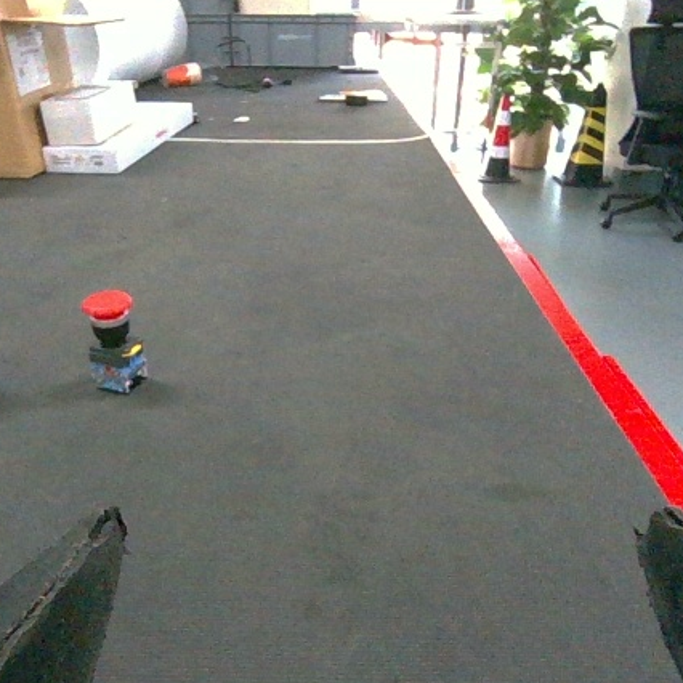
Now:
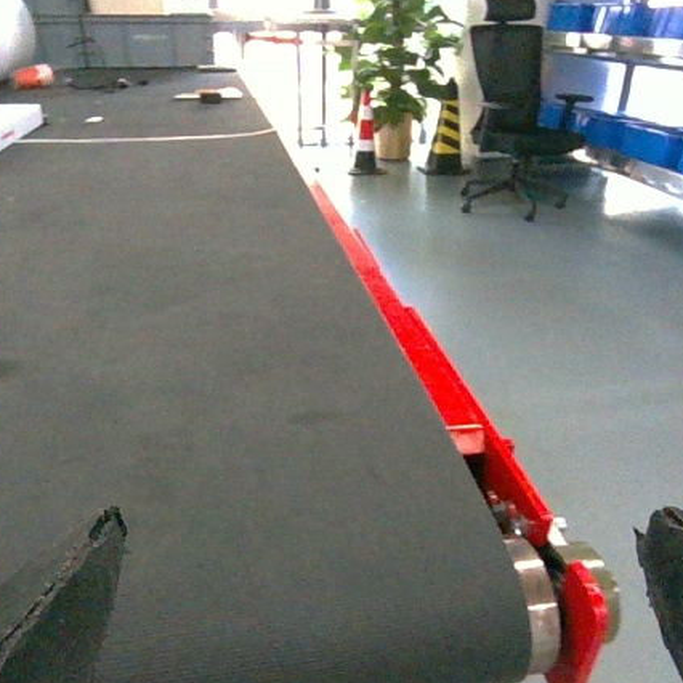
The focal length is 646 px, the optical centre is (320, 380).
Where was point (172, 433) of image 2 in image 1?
[350, 494]
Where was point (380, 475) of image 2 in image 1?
[607, 582]
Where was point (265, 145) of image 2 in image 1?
[418, 153]
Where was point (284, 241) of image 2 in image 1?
[451, 264]
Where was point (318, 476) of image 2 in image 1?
[529, 574]
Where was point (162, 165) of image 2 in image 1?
[313, 171]
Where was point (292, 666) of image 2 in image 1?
out of view
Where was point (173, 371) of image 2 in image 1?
[345, 413]
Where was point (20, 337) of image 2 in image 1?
[180, 357]
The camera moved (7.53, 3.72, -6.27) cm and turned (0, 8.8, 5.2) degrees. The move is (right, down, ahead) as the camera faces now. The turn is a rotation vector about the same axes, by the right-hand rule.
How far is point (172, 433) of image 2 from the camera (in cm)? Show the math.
In image 1: (350, 494)
Lens distortion: small
Corrected for the turn = (350, 494) rotated by (0, -8.8, -5.2) degrees = (261, 496)
Disparity in x = 261 - 172 = 89 px
Pixels from centre = 261 - 320 = -59 px
Depth = (focal length * move right - pixels from centre * move ahead) / disparity = (646 * 7.53 - (-59) * (-6.27)) / 89 = (4864.38 - 369.93) / 89 = 4494.45 / 89 = 50.5 cm
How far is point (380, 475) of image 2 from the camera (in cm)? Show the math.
In image 1: (607, 582)
Lens distortion: small
Corrected for the turn = (607, 582) rotated by (0, -8.8, -5.2) degrees = (511, 550)
Disparity in x = 511 - 380 = 131 px
Pixels from centre = 511 - 320 = 191 px
Depth = (focal length * move right - pixels from centre * move ahead) / disparity = (646 * 7.53 - 191 * (-6.27)) / 131 = (4864.38 - (-1197.57)) / 131 = 6061.95 / 131 = 46.3 cm
